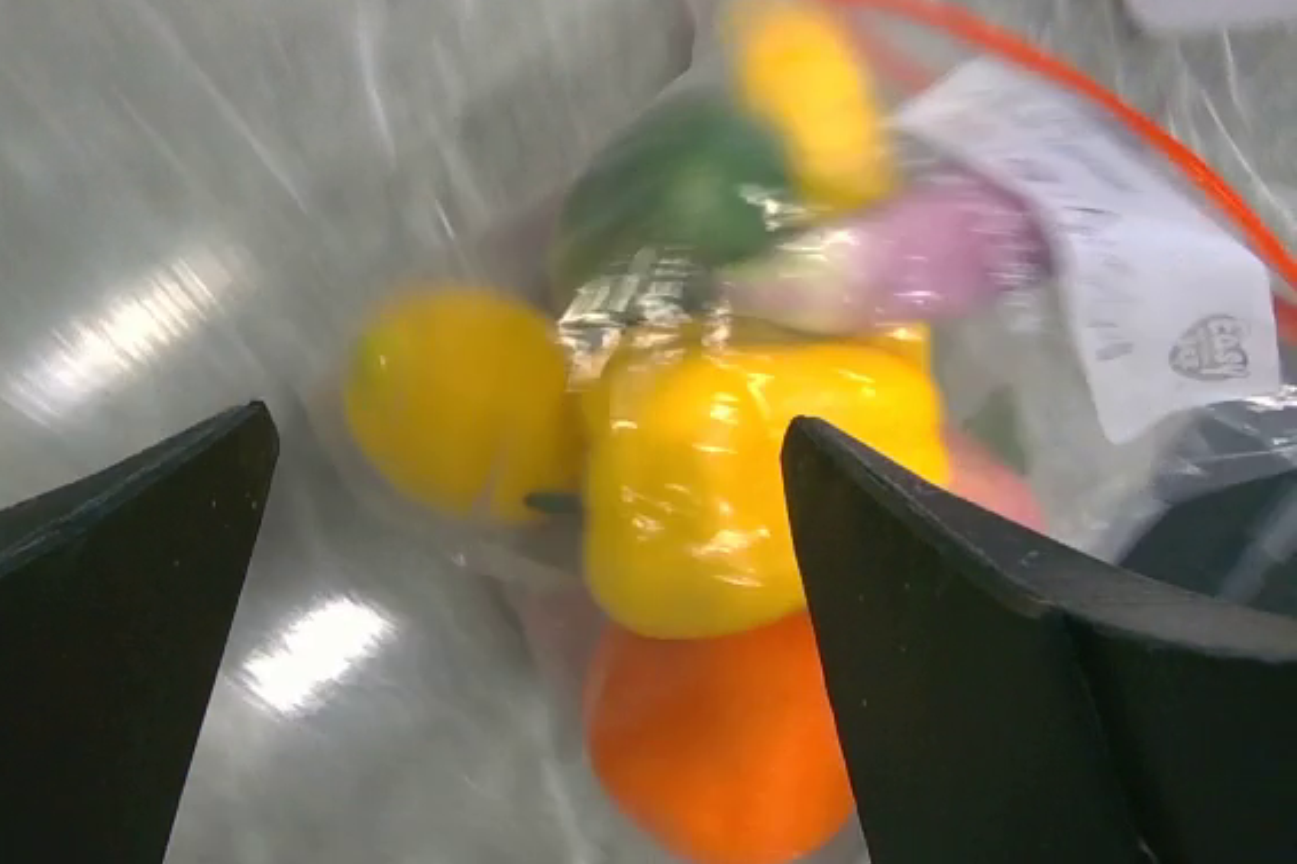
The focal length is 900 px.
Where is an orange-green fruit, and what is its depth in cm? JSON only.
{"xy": [459, 409], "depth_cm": 23.1}
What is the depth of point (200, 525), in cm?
12.1
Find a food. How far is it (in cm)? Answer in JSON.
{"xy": [688, 542], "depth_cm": 19.0}
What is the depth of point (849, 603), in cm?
11.8
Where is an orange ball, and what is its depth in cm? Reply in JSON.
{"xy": [713, 736], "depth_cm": 20.3}
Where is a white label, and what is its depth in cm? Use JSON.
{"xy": [1091, 198], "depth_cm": 22.3}
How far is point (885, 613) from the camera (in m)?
0.104
